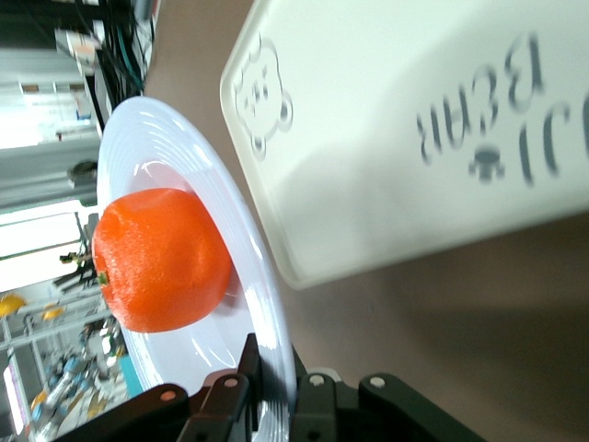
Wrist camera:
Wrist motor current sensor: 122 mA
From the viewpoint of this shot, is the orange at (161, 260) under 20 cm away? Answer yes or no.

yes

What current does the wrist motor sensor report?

122 mA

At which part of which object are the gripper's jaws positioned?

At the rim of the plate

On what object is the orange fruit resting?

On a white plate

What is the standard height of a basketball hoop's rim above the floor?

10 feet (about 3.05 metres)

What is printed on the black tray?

The tray is not black but off-white, and it bears a cartoon animal drawing and lettering.

